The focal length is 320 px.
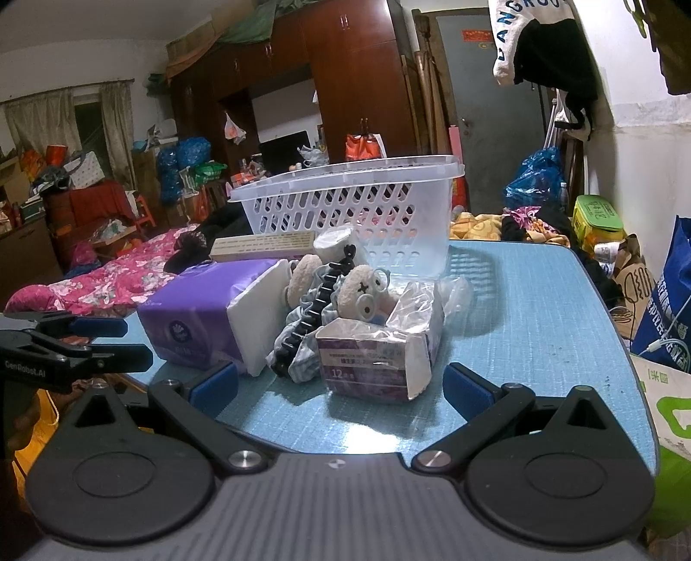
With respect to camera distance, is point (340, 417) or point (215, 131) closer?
point (340, 417)

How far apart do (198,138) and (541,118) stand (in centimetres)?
324.2

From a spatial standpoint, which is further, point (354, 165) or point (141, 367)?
point (354, 165)

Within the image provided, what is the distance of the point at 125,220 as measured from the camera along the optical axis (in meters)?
2.572

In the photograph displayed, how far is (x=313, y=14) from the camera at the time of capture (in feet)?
6.534

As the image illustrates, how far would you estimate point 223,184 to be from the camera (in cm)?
303.3

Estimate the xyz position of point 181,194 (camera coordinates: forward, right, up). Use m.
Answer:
(2.909, -1.649, 0.967)

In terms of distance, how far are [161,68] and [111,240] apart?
2462mm

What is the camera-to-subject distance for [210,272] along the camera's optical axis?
0.279 m

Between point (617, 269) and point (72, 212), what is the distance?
11.915 feet

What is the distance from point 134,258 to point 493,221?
1971mm

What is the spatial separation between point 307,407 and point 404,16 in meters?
3.234

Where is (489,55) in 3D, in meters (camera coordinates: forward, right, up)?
(1.896, 1.184, 1.899)

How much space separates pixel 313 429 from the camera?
0.640ft

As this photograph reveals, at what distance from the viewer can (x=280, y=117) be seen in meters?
3.061

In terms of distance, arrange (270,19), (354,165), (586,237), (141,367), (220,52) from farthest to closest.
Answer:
1. (220,52)
2. (270,19)
3. (586,237)
4. (354,165)
5. (141,367)

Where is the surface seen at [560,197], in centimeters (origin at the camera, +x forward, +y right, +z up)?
(127.3, 106.9, 44.9)

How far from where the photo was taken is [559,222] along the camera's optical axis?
3.341 ft

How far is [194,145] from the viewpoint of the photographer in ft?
9.140

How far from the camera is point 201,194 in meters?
2.869

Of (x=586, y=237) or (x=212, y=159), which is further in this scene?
(x=212, y=159)

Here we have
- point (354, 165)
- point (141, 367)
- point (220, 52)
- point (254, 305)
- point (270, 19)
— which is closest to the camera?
point (141, 367)

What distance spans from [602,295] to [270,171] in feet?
10.019
